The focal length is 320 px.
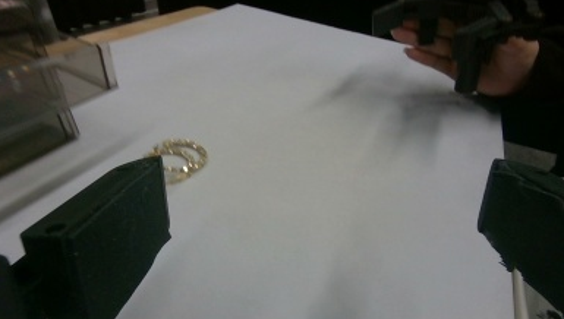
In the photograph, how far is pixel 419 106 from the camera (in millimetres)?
369

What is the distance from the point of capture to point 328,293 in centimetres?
18.3

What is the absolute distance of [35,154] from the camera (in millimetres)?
247

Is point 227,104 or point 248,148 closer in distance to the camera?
point 248,148

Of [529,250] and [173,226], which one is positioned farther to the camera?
[173,226]

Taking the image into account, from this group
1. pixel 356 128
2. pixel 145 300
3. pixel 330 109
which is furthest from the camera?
pixel 330 109

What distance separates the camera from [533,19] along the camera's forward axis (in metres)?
0.259

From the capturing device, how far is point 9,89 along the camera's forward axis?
0.533ft

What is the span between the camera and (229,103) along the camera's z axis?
0.342 meters

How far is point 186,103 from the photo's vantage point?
13.19 inches

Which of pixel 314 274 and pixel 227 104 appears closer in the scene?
pixel 314 274

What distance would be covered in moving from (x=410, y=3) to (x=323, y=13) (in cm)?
45.5

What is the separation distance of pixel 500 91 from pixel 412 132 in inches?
5.01

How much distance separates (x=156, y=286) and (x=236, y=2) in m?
0.791

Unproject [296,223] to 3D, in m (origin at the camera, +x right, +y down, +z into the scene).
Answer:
(0.010, 0.044, 0.222)

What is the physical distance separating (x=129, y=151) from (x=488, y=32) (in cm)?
30.5

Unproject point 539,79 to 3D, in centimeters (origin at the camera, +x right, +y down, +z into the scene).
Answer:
(28.1, -8.7, 33.3)

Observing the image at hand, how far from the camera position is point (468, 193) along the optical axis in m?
0.258

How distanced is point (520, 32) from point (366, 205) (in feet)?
0.616

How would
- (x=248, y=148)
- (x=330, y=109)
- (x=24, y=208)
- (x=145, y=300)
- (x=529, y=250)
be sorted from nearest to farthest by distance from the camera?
(x=529, y=250)
(x=145, y=300)
(x=24, y=208)
(x=248, y=148)
(x=330, y=109)

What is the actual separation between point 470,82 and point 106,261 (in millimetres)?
367

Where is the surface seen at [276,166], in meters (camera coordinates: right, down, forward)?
(-0.005, 0.005, 0.267)

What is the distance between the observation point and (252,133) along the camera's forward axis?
300mm
